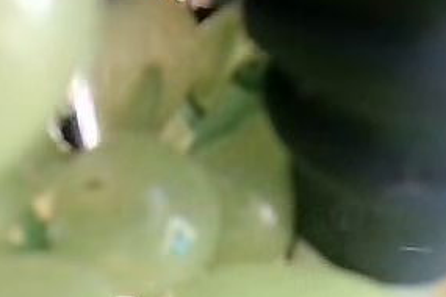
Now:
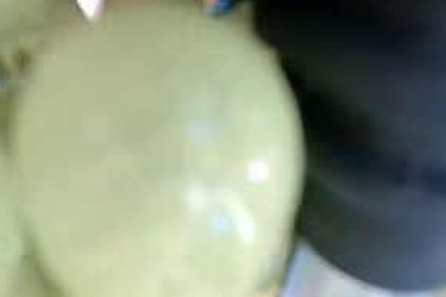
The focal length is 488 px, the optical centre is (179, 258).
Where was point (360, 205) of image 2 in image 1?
on the gripper
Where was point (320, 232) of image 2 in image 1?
on the gripper
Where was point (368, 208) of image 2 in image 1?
on the gripper
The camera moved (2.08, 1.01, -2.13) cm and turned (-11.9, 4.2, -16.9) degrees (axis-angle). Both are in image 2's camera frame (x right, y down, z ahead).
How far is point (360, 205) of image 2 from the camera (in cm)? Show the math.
In image 1: it moves with the camera, so can't triangulate
Estimated depth ≈ 6.2 cm
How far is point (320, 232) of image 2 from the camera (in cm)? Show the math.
In image 1: it moves with the camera, so can't triangulate
Estimated depth ≈ 6.8 cm
